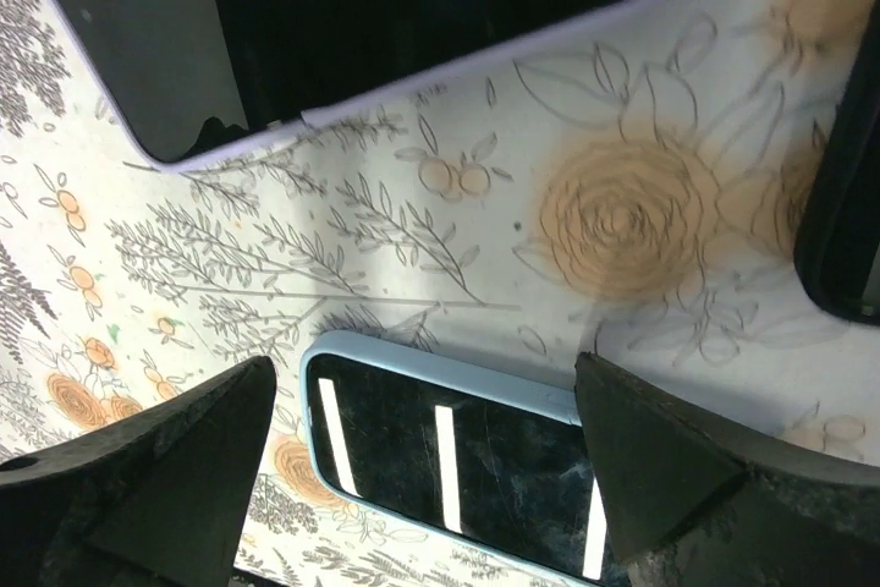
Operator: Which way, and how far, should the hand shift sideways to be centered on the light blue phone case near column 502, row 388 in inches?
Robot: right 1
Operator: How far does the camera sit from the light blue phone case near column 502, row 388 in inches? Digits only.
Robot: 6
